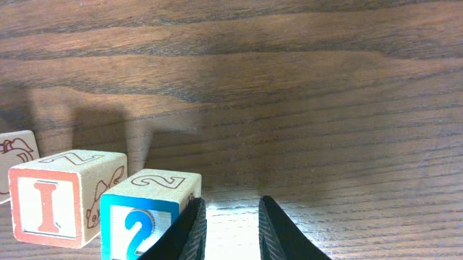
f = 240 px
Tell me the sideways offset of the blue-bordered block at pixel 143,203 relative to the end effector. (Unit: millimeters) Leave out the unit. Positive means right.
-29

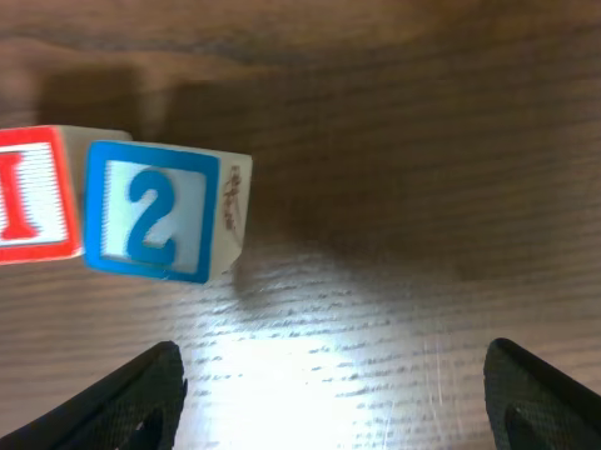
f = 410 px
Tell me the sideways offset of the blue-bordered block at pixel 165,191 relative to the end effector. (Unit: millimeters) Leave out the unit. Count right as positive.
-35

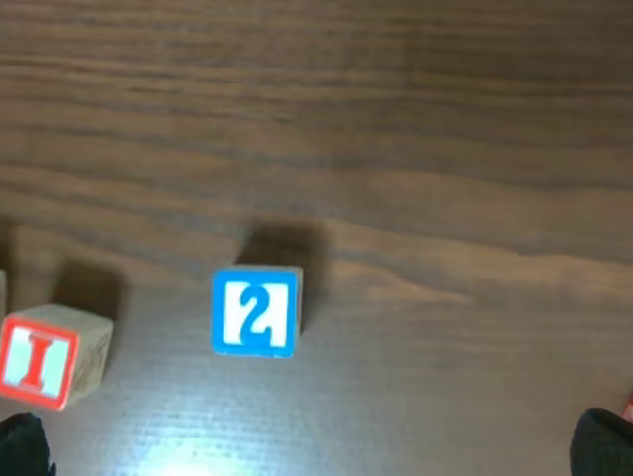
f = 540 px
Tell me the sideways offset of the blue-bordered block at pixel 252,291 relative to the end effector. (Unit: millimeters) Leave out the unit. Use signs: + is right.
-18

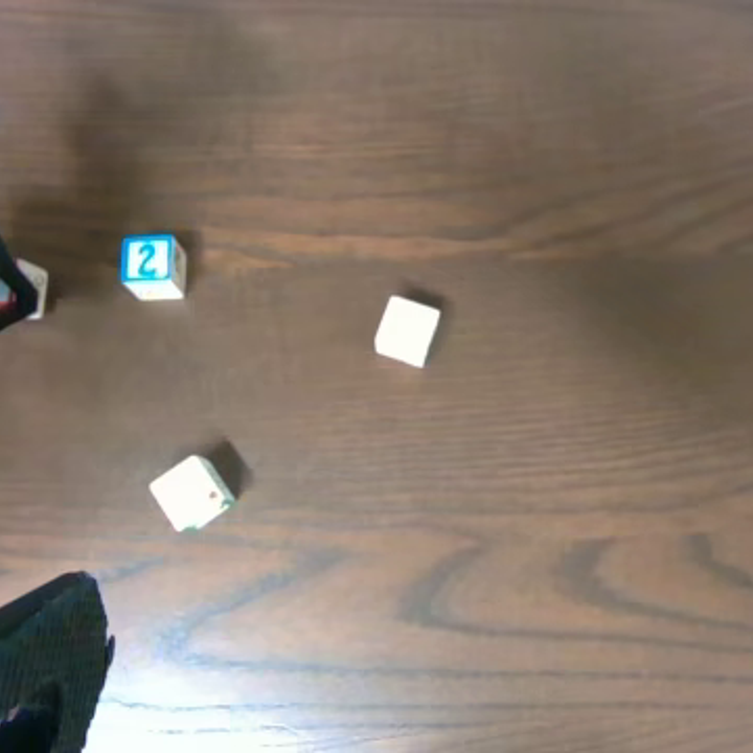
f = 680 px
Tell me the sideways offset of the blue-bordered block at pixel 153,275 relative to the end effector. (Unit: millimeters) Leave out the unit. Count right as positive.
-162

